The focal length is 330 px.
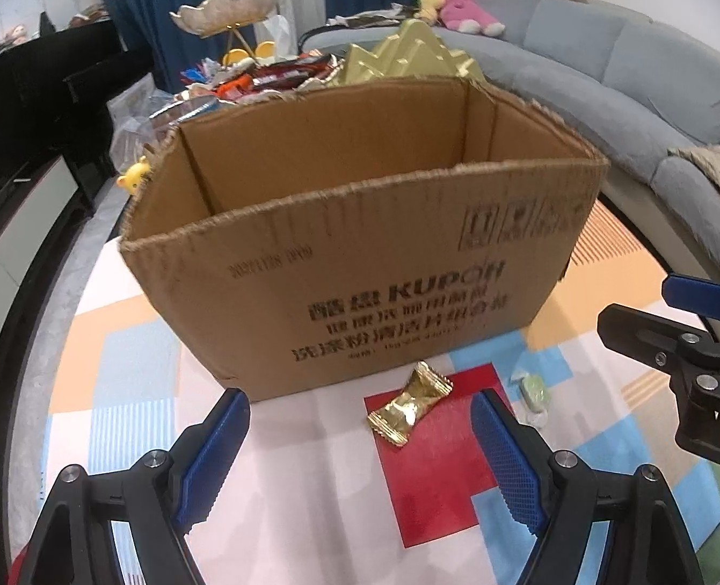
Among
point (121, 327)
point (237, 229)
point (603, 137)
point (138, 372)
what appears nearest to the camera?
point (237, 229)

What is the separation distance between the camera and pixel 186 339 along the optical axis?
0.464 feet

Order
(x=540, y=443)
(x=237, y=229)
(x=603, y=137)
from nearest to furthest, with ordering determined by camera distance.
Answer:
(x=540, y=443)
(x=237, y=229)
(x=603, y=137)

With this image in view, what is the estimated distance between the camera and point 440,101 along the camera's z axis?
0.22m

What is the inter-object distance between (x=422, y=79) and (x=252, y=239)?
7.56 inches

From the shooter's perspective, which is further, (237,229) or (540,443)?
(237,229)

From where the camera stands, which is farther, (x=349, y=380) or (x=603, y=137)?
(x=603, y=137)

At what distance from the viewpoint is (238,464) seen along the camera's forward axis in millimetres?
185

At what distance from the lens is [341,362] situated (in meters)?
0.20

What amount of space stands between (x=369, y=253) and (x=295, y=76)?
388 millimetres

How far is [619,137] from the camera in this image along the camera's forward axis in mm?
620

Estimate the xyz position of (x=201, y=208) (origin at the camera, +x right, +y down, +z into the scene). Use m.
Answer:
(-0.115, -0.062, 0.216)

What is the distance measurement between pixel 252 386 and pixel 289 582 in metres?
0.13

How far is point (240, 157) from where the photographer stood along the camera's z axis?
219mm

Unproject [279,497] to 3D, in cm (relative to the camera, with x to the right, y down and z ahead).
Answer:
(-5.0, 12.6, 17.2)

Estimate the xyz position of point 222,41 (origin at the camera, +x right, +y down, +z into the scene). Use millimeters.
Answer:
(-968, -1783, 1681)

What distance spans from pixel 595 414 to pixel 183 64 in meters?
2.71

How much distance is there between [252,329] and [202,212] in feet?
0.40

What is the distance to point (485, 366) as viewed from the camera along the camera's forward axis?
221 millimetres

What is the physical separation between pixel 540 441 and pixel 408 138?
0.24 meters

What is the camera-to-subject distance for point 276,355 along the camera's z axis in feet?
0.56

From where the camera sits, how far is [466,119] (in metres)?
0.24

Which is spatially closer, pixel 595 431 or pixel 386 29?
pixel 595 431
